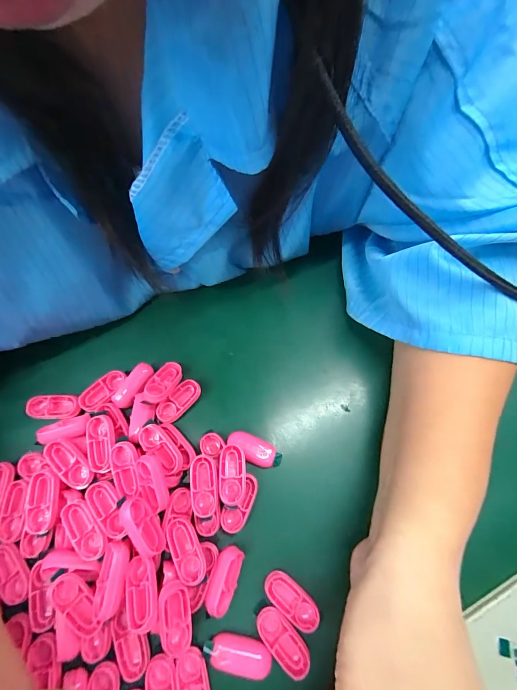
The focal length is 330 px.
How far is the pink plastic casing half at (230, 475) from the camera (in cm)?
20.2
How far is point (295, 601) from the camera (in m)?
0.182
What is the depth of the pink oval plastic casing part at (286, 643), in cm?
17.9
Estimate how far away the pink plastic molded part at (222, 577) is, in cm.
18.6
